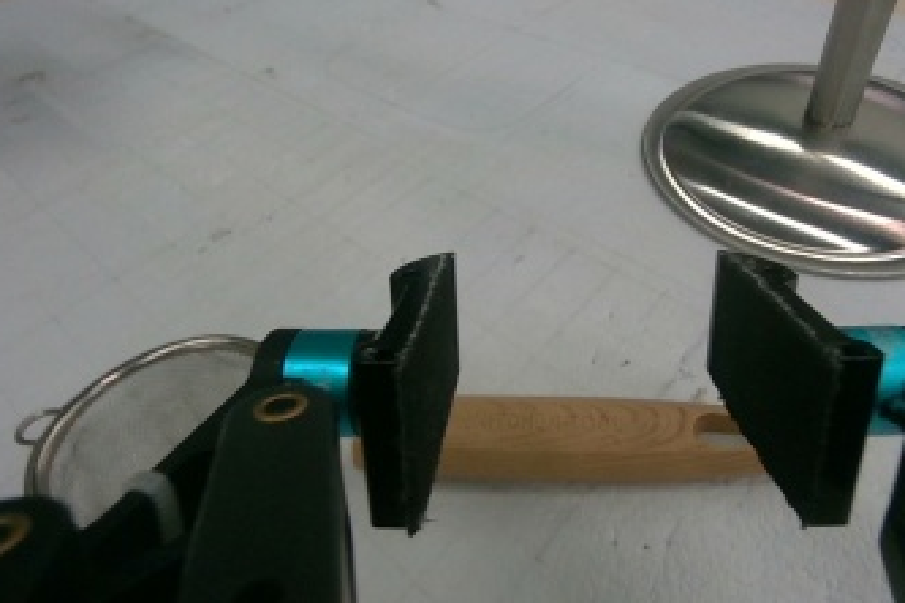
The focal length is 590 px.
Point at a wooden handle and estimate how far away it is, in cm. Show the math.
Location: (517, 438)
Edge pixels: (599, 400), (599, 482)
Apparent size = 482 − 400 = 82 px
Real size ≈ 2.1 cm
Depth = focal length × real size / apparent size = 590 × 2.1 / 82 = 15.1 cm
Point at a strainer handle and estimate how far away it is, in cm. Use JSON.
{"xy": [42, 414], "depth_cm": 19.0}
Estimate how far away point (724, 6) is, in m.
0.353
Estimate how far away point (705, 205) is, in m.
0.228
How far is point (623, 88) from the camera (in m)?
0.298
